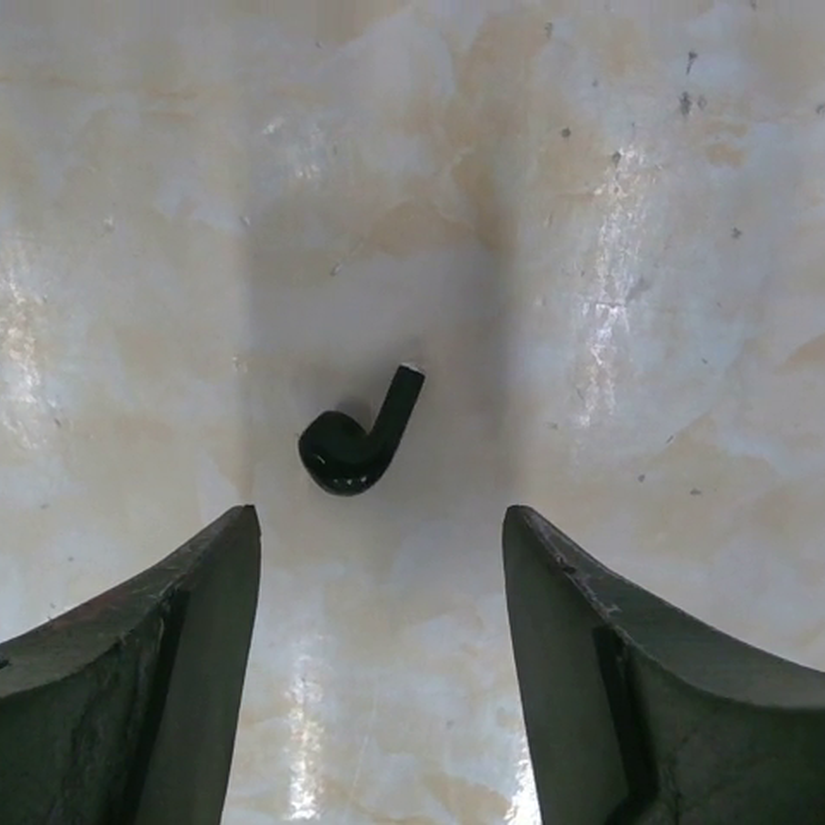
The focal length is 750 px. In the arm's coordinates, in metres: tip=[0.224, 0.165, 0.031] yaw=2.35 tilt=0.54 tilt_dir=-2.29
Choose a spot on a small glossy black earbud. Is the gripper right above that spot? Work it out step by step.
Small glossy black earbud: pixel (348, 454)
Going straight down, the gripper lands at: (386, 481)
Gap right in the image: about -0.007 m
Gap up in the image: about 0.008 m
Image right, in the arm's axes = (cos(yaw), sin(yaw)) = (cos(2.35), sin(2.35)) = (-0.703, 0.711)
Image up, in the arm's axes = (-sin(yaw), cos(yaw)) = (-0.711, -0.703)
Move = gap right * image right + gap up * image up = -0.007 * (-0.703, 0.711) + 0.008 * (-0.711, -0.703) = (-0.001, -0.011) m
Goal = tip + move = (0.224, 0.165) + (-0.001, -0.011) = (0.223, 0.154) m
Length of the move = sqrt((-0.001)^2 + (-0.011)^2) = 0.011 m
Lined up (within 0.02 m)? 0.011 < 0.02, so yes
